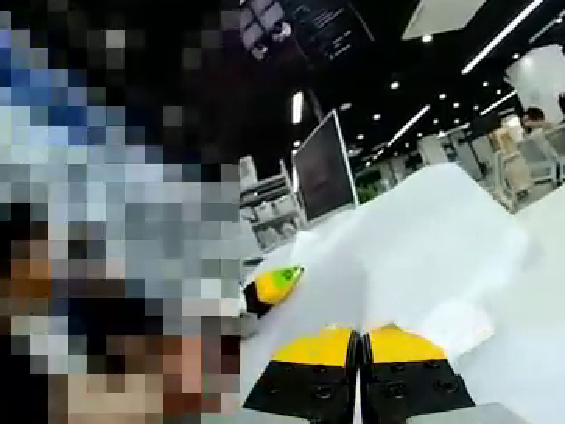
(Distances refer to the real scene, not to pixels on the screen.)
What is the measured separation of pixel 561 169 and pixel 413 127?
99.22 inches

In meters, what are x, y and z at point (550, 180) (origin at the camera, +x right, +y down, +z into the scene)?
(2.632, -0.265, 2.448)

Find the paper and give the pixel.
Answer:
(417, 247)

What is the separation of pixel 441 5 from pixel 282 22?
2719 mm

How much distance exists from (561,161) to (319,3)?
2.741 metres

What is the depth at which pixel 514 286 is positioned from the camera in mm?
288

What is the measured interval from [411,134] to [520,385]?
15.657ft

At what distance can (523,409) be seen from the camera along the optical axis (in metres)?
0.124

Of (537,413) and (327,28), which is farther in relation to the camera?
(327,28)

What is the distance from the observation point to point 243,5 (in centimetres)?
81.1

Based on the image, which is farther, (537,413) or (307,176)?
(307,176)

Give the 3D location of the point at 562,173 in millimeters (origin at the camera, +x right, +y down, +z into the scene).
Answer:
(2505, -294, 2150)

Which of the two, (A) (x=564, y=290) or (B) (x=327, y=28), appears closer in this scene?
(A) (x=564, y=290)

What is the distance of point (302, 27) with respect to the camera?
2.450ft

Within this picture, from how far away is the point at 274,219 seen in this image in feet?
15.920

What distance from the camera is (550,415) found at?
4.14 inches

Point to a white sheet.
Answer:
[458,331]

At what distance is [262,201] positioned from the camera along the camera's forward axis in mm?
4917

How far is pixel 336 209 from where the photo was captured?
2.609 ft
